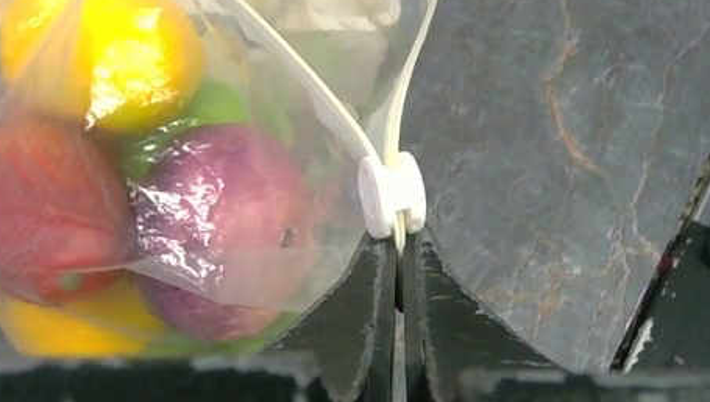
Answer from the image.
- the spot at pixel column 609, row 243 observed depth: 375 mm
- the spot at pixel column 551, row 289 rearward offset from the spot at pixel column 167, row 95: 117 mm
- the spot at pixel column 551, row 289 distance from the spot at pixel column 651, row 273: 60 mm
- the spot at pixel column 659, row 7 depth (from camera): 497 mm
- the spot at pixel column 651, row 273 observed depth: 365 mm
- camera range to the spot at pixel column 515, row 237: 373 mm
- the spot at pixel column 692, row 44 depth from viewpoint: 475 mm
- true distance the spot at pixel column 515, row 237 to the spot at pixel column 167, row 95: 212 mm
